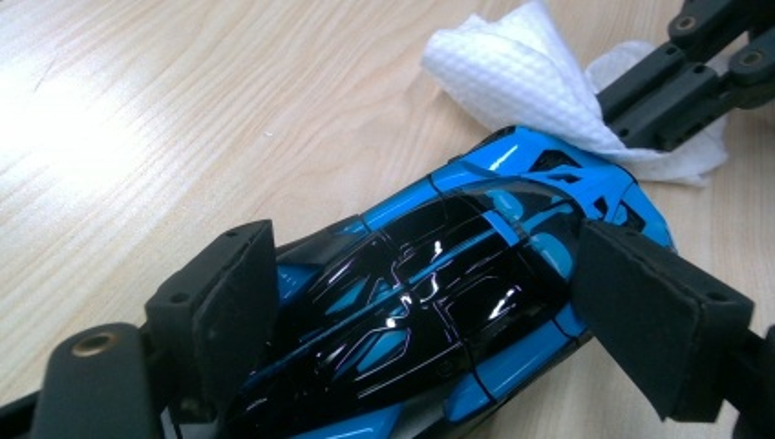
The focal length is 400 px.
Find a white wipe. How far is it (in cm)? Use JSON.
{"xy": [501, 63], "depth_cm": 12.7}
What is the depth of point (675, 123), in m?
0.126
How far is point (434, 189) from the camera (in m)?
0.118
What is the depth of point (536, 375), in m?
0.094
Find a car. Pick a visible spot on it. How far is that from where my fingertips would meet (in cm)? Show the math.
Where the fingertips would meet: at (421, 246), depth ≈ 11.4 cm
Car: at (428, 319), depth ≈ 8.9 cm
Forward = object depth − fingertip depth = 8.9 − 11.4 = -2.5 cm
Right of the fingertips ≈ -0.1 cm
Down from the fingertips ≈ 1.5 cm
Distance = √(forward² + right² + down²) = √((-2.5)² + (-0.1)² + 1.5²) = 2.9 cm
